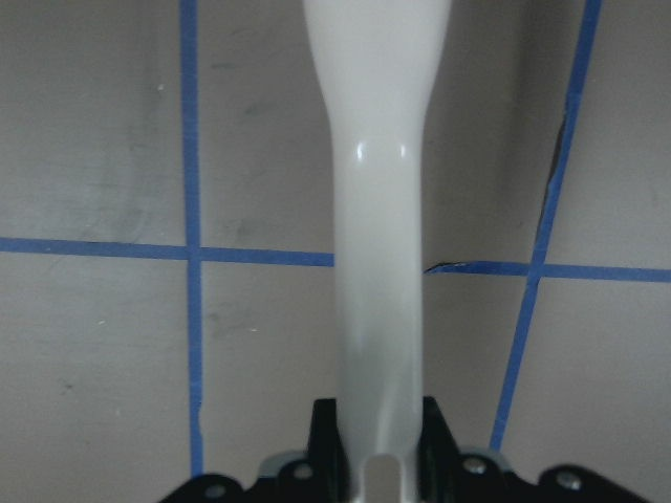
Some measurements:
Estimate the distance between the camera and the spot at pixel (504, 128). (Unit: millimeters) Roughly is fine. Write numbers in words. Three hundred six millimetres.
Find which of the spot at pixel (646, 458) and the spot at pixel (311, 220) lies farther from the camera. The spot at pixel (646, 458).
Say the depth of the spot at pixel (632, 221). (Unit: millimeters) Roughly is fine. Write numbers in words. Three hundred thirty-one millimetres.
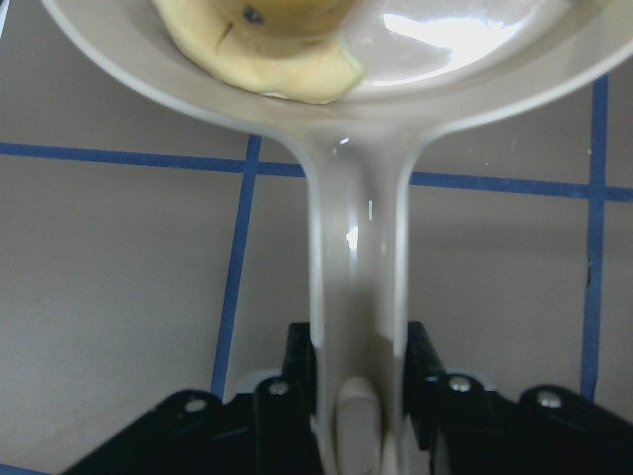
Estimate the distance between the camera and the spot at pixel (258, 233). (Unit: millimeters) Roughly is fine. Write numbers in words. Three hundred thirty-one millimetres.
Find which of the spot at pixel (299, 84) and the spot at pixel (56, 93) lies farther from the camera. The spot at pixel (56, 93).
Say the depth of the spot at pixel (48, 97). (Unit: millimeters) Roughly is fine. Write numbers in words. Three hundred seventy-one millimetres.
